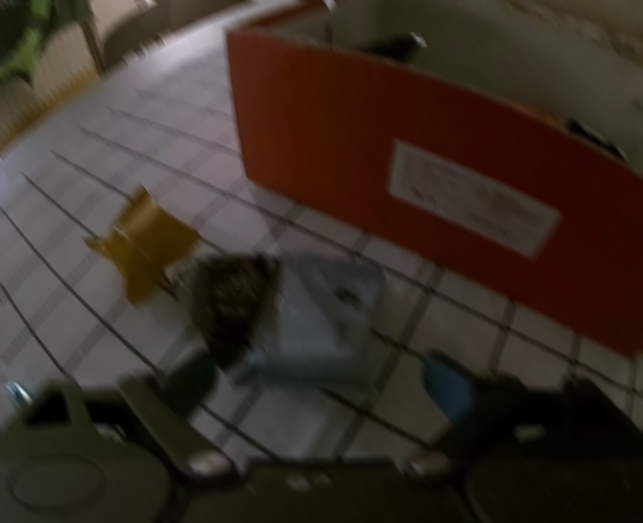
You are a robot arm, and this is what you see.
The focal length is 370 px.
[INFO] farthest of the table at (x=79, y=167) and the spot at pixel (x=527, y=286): table at (x=79, y=167)
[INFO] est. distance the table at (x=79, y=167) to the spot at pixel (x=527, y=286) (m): 0.35
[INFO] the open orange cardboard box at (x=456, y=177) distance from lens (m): 0.15
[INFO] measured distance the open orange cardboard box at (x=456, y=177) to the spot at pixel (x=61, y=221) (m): 0.27
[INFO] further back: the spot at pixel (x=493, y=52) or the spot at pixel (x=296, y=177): spot at pixel (x=493, y=52)
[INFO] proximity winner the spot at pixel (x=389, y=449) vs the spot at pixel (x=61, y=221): spot at pixel (x=389, y=449)
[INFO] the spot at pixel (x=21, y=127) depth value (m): 1.24
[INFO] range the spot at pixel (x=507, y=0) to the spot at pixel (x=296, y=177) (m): 0.80
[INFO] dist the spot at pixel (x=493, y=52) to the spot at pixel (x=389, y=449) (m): 0.32
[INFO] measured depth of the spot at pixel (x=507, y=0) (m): 0.61
